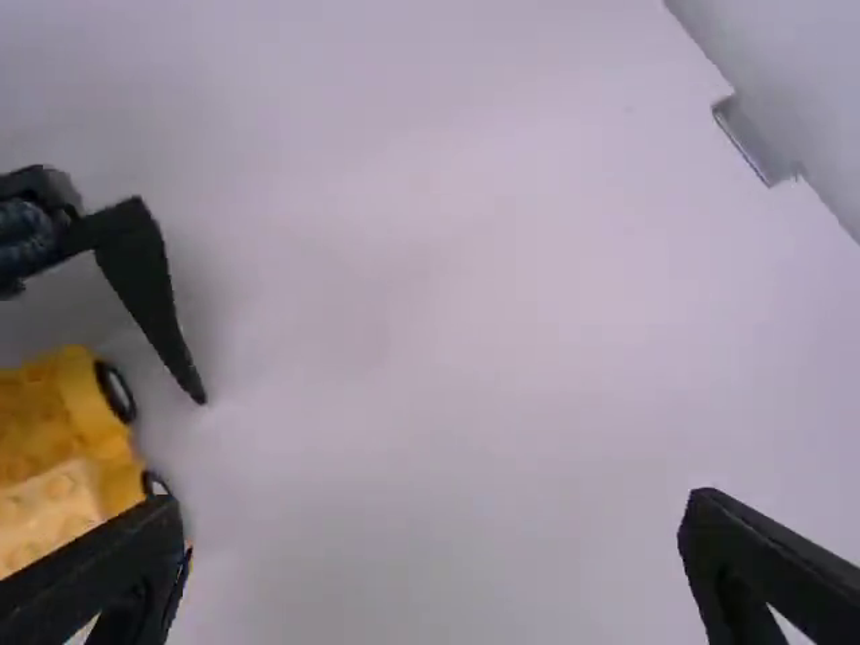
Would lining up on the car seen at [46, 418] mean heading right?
no
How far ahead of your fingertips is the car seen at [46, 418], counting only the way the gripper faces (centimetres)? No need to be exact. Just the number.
9
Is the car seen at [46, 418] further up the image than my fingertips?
yes
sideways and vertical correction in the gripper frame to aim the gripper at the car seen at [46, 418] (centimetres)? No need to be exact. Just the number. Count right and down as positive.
(-14, 4)
